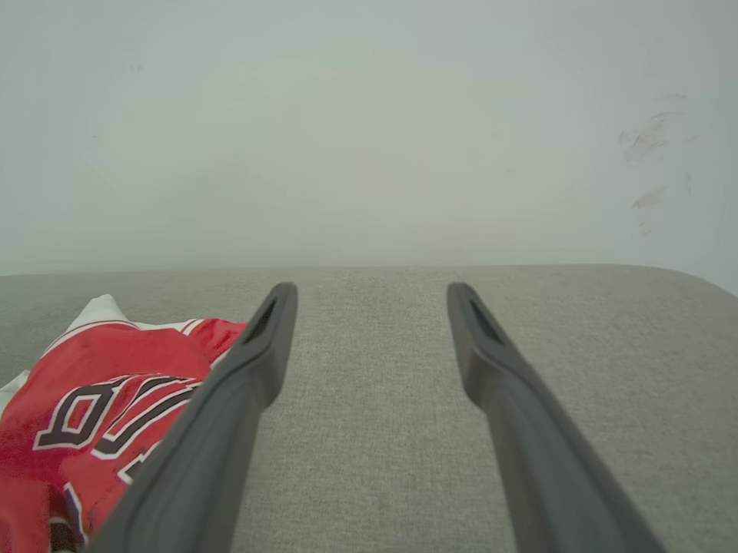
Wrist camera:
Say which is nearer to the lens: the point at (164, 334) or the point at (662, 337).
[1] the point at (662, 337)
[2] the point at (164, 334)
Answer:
2
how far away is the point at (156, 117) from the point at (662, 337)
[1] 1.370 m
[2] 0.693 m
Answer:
2
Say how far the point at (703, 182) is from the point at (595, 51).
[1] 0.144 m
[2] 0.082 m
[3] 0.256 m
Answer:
3
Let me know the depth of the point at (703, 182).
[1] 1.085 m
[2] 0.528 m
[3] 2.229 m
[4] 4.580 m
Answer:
2
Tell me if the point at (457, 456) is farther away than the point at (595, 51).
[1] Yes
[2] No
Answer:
2
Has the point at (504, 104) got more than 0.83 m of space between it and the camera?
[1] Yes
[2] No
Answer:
2
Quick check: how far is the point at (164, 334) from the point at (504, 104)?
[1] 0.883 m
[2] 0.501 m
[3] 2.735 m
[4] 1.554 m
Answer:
2
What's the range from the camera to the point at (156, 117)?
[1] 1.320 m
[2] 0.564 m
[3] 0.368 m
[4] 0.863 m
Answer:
2
